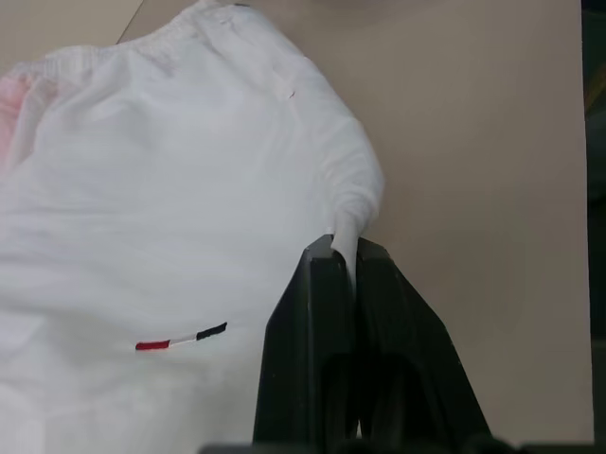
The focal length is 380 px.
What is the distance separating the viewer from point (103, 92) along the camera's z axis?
26.9cm

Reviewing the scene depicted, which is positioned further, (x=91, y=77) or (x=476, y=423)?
(x=91, y=77)

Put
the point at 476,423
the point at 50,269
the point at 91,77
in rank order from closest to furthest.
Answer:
the point at 476,423, the point at 50,269, the point at 91,77

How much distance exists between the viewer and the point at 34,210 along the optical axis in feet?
0.77

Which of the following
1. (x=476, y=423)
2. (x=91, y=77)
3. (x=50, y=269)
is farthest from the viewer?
(x=91, y=77)

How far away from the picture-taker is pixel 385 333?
2.45 inches

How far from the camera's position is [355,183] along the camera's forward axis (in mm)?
97

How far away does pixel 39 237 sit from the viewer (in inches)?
8.88

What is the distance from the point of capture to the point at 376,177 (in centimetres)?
9.9

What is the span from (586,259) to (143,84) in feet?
0.96

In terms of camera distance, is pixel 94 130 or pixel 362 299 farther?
pixel 94 130

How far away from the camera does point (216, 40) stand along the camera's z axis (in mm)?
260

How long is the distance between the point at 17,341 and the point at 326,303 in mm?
202

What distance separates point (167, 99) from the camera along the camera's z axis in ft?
0.83

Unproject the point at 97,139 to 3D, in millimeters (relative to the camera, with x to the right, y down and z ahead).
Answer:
(-139, -60, 250)

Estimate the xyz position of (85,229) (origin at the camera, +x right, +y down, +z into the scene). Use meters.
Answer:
(-0.132, 0.001, 0.225)

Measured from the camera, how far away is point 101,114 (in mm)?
259

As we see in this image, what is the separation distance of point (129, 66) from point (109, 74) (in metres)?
0.02

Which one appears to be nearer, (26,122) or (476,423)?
(476,423)

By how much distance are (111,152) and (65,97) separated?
2.85 inches

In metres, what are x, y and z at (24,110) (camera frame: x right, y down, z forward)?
(-0.204, -0.087, 0.270)

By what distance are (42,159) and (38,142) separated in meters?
0.02

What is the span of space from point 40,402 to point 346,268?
185 mm
